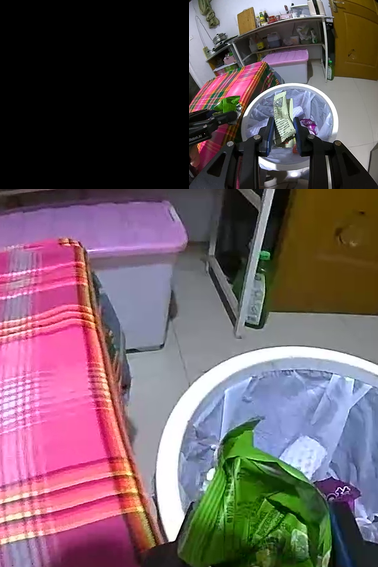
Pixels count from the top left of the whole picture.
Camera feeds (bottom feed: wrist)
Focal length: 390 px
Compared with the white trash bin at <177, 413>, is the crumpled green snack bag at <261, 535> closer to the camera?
yes
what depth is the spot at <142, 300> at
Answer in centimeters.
approx. 90 centimeters
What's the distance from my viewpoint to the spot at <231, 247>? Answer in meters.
approx. 1.20 meters
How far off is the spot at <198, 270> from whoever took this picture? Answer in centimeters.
approx. 139 centimeters
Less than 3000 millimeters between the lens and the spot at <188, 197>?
yes
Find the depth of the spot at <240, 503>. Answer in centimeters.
approx. 10 centimeters
